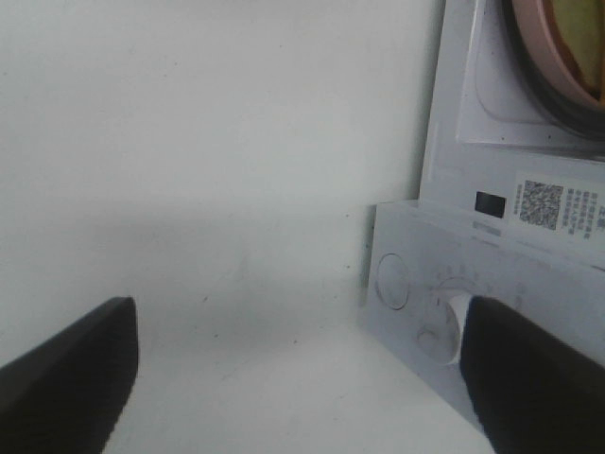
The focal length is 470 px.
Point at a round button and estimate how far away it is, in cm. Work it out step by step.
Position in the image: (391, 281)
Opposite edges: (391, 253), (391, 307)
Apparent span = 307 - 253 = 54 px
Real span ~ 3.6 cm
Depth = focal length * real span / apparent span = 470 * 3.6 / 54 = 31.3 cm
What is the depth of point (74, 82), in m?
0.254
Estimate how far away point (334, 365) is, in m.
0.360
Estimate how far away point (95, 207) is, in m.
0.271
